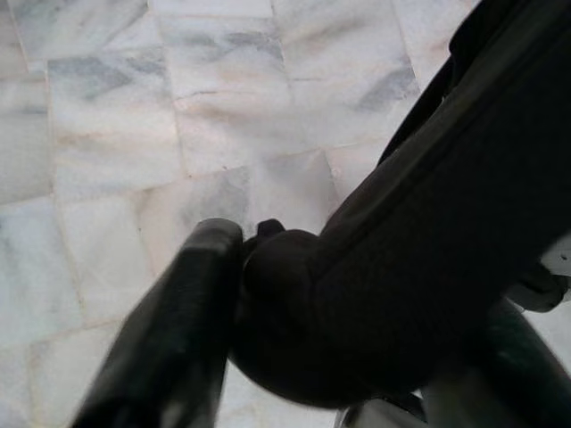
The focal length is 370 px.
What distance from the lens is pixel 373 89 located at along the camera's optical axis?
0.898 meters

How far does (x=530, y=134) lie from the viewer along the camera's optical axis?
6.7 centimetres

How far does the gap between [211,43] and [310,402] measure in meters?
0.953

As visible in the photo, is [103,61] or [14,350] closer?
[14,350]

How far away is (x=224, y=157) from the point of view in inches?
31.87

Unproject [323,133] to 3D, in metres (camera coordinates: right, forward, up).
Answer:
(0.076, 0.852, 0.193)

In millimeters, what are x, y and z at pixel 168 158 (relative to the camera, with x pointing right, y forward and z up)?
(-270, 795, 126)

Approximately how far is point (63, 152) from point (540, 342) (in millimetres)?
908

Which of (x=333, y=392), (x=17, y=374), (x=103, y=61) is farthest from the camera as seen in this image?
(x=103, y=61)

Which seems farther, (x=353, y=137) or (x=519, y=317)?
(x=353, y=137)

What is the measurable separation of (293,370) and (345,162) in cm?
79.3

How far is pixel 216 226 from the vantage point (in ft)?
0.279

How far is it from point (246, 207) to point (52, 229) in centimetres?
39.8

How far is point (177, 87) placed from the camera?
2.768 ft

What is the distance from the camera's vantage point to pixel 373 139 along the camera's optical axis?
86.5 centimetres

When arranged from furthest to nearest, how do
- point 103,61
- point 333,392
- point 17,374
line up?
point 103,61
point 17,374
point 333,392

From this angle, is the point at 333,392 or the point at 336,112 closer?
the point at 333,392

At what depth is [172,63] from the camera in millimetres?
860

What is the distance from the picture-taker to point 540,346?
0.067 meters

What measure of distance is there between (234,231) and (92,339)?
2.438 ft

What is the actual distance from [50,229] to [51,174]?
0.122 m

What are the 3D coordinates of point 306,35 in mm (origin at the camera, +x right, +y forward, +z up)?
(39, 917, 459)

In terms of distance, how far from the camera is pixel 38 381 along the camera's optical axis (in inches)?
26.18
